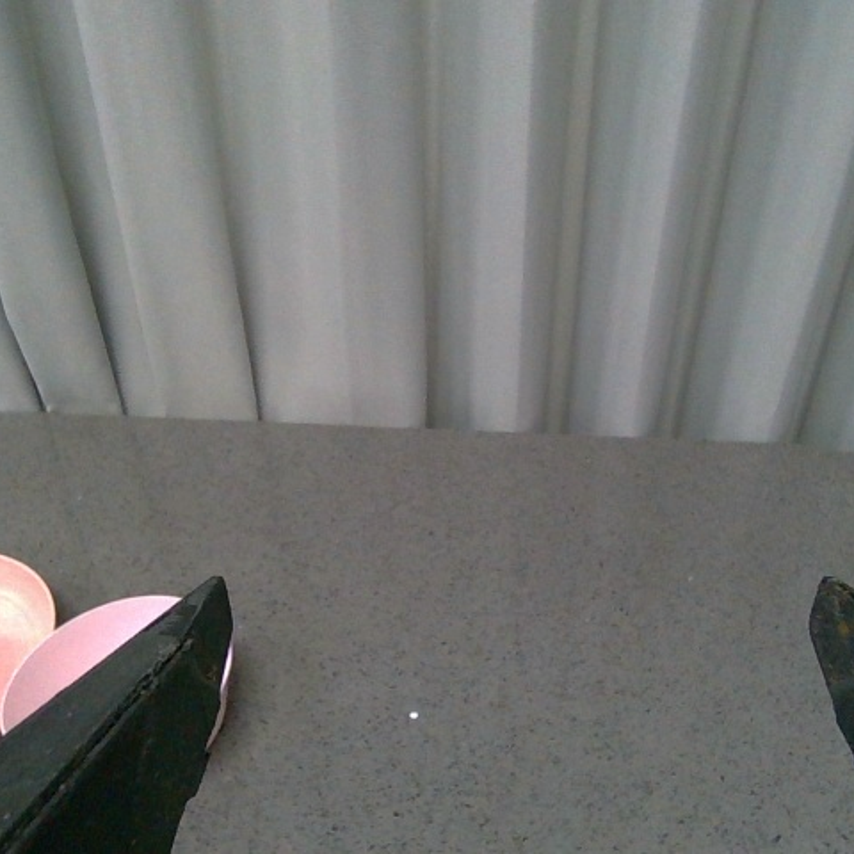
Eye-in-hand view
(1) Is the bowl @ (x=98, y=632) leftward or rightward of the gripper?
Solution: left
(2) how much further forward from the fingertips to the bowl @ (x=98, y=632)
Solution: 9.4 inches
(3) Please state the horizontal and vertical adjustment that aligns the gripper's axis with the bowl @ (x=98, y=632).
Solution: left: 8.9 inches; down: 10.0 inches
